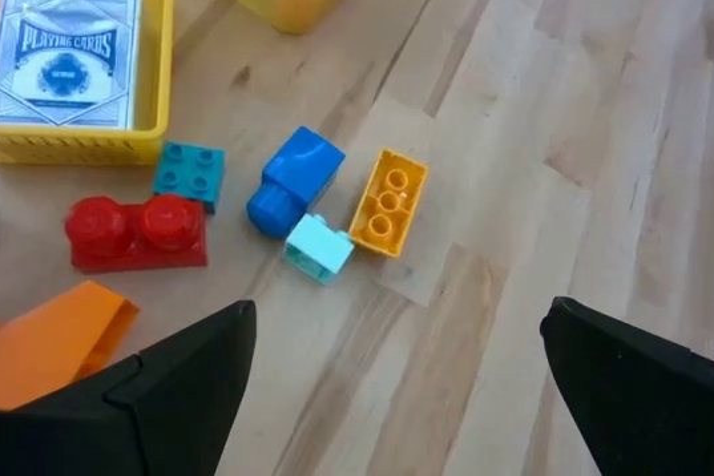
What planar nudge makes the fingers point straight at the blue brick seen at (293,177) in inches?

1.9 inches to the left; 0.3 inches up

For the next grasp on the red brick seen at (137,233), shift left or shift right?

left

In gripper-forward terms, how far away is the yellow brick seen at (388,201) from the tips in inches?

about 6.1 inches

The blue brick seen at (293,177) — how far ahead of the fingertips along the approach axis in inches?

about 5.3 inches

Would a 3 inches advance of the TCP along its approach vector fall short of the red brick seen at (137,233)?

yes

